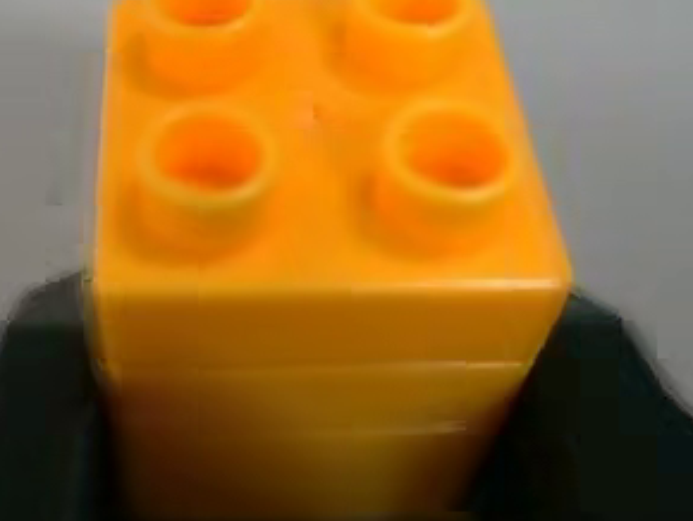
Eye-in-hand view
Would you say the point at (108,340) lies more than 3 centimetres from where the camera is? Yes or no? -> yes
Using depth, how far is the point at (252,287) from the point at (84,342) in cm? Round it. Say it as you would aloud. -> two centimetres
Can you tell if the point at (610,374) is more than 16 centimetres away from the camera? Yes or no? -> no
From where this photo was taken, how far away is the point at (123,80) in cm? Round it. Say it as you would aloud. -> eight centimetres
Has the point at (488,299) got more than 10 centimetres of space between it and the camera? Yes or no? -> no
